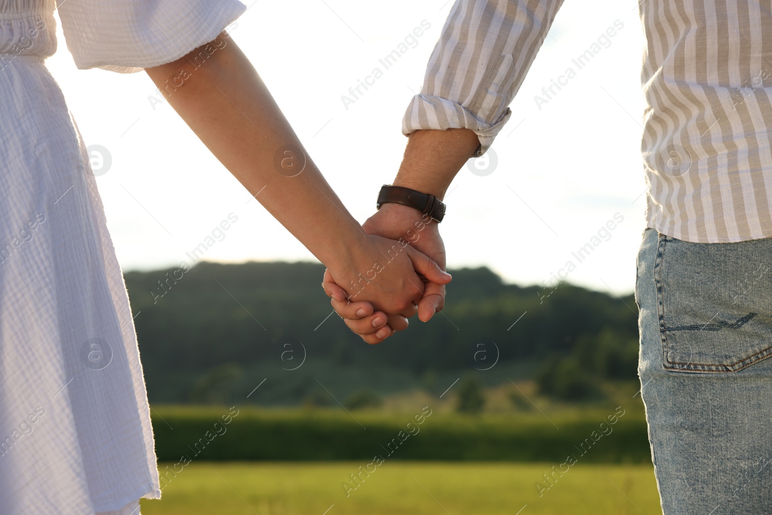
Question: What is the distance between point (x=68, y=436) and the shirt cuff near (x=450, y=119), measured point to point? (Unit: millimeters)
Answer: Approximately 491 millimeters.

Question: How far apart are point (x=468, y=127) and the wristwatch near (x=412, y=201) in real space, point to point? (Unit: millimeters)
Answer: Approximately 106 millimeters.

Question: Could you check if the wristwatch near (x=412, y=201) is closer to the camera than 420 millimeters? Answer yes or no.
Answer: No.

